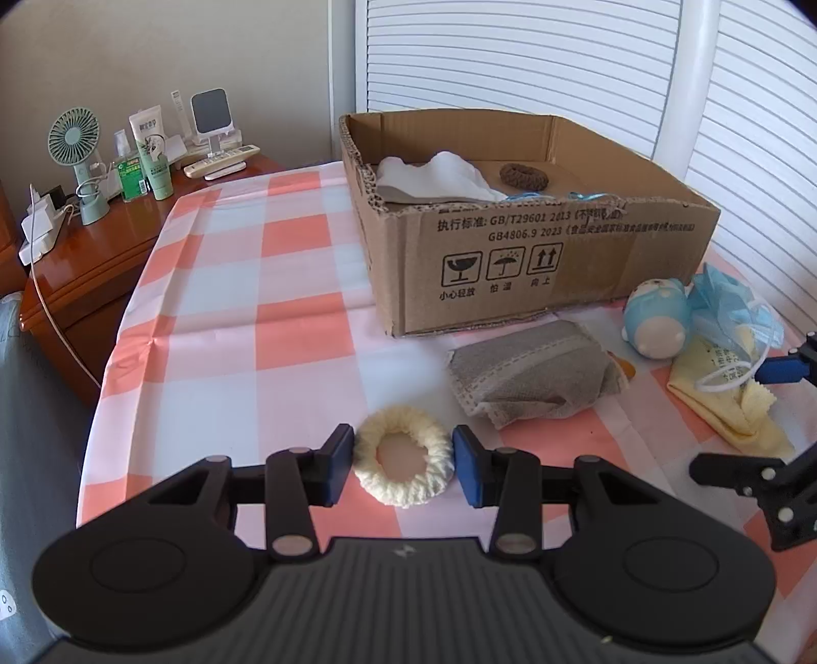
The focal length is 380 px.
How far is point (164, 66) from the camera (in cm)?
52.2
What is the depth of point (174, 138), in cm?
59.2
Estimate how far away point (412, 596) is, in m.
0.047
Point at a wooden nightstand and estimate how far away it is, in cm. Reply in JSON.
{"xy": [102, 256], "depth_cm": 38.7}
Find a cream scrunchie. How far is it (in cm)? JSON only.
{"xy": [404, 463], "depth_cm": 14.2}
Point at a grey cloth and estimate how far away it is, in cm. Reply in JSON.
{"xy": [536, 378], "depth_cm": 16.7}
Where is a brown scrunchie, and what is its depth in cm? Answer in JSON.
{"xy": [524, 176], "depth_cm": 32.1}
